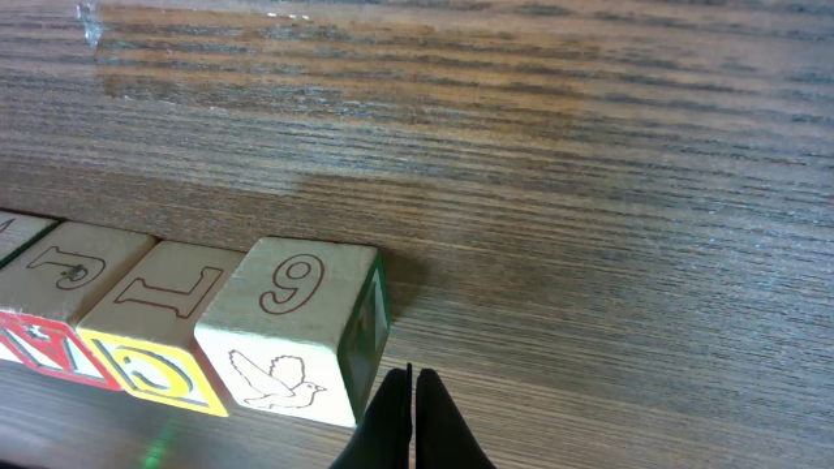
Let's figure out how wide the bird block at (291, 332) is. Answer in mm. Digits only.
40
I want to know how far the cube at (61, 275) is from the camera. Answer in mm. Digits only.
100
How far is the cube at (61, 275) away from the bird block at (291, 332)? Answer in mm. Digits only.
65
